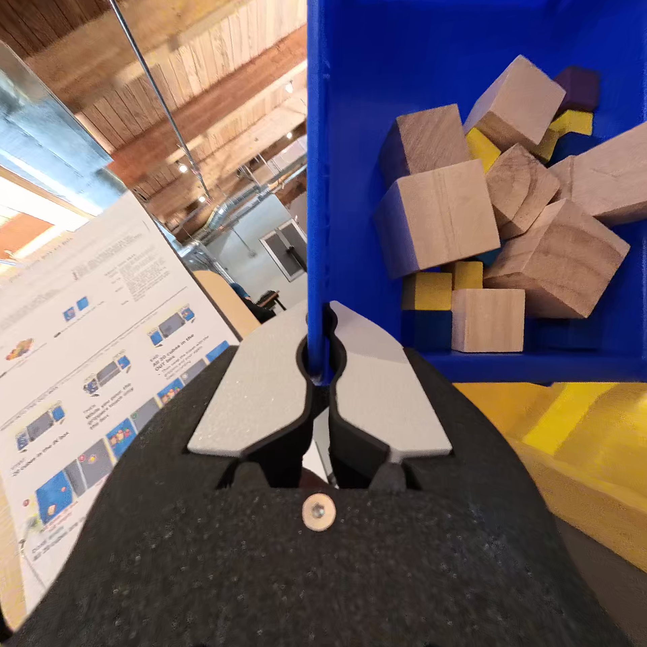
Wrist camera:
Is it the surface at (247, 104) or the blue box at pixel (364, 147) that's farther from the camera? the surface at (247, 104)
Between the stand at pixel (87, 350) and the yellow box at pixel (567, 441), which is nearer the lens? the yellow box
If I drew a straight line from the stand at pixel (87, 350) to the surface at (203, 410), how long would it be in centimeters? 36.0 cm
I'm trying to tell which is farther from the camera, the surface at (336, 337) or the surface at (476, 331). the surface at (476, 331)
Determine whether the surface at (289, 78) is located at a distance greater than 200 cm from the camera. yes
Need depth of the surface at (203, 410) from the camera. Give it in centimeters. 7.2 cm
